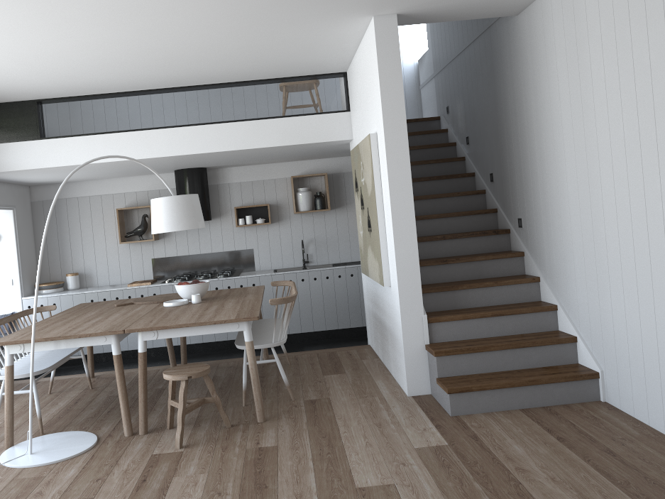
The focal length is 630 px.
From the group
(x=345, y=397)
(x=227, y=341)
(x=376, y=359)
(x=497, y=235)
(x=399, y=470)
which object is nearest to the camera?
(x=399, y=470)

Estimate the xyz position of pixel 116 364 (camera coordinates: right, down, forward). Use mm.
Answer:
(-1513, 808, 4359)

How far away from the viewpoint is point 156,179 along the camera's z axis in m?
8.12

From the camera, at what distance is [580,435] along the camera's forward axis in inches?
148

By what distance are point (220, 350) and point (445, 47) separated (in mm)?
4449

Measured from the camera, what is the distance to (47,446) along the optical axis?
4246mm

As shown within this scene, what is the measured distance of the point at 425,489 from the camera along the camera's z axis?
3215 millimetres

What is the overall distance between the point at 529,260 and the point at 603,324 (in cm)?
113

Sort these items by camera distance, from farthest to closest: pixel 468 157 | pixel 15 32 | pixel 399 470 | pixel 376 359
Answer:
1. pixel 468 157
2. pixel 376 359
3. pixel 15 32
4. pixel 399 470

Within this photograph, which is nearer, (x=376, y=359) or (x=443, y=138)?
(x=376, y=359)

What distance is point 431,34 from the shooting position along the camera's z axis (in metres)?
7.53

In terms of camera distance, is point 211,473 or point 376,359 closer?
point 211,473

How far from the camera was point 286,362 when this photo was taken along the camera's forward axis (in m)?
6.20

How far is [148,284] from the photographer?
767 centimetres

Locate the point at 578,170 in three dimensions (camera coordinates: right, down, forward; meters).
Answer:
(1.66, -0.54, 4.34)

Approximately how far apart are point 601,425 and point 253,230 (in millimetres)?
5264

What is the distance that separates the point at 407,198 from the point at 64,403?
341 cm

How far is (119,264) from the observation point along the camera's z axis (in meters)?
8.12

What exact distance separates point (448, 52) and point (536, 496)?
5120 mm

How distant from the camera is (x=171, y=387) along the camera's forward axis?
14.2ft

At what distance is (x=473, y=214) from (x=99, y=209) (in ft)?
16.0

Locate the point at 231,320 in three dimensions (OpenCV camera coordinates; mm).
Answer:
(-706, 494, 4357)

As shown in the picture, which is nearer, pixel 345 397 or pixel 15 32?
pixel 15 32
